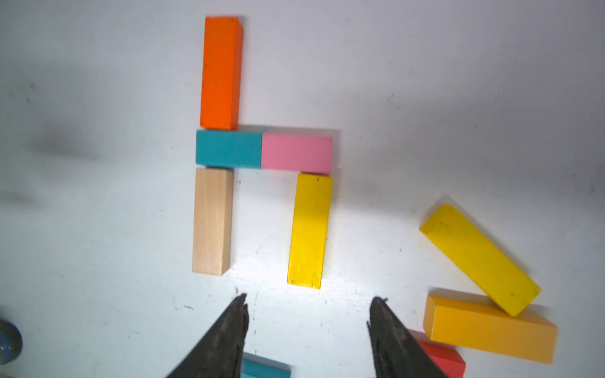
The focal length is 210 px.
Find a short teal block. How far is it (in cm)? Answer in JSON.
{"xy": [229, 148], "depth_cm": 18.1}
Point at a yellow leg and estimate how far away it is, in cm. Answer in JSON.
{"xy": [309, 230], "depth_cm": 17.8}
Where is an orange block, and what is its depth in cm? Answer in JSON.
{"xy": [221, 71], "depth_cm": 17.9}
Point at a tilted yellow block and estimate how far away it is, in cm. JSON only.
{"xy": [479, 259], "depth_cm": 16.3}
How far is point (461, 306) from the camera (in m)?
0.171
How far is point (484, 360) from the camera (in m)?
0.182
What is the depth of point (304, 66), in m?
0.184
